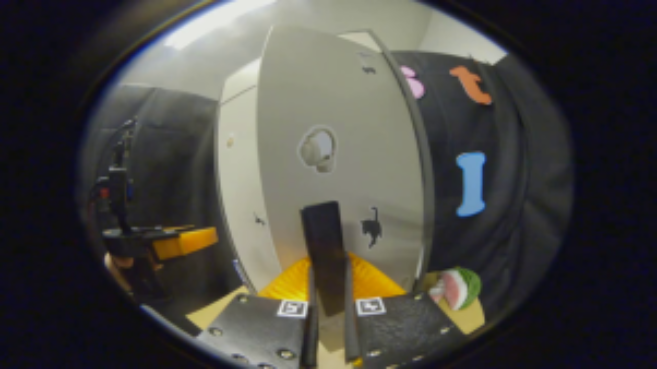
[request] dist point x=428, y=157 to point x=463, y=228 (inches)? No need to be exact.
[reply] 23 inches
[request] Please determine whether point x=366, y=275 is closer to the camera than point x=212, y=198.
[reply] yes
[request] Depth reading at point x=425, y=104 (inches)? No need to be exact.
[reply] 20 inches
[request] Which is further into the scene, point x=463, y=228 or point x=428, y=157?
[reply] point x=463, y=228
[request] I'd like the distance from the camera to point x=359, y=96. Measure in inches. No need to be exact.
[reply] 6 inches
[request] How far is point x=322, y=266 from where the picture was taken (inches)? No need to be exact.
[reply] 4 inches
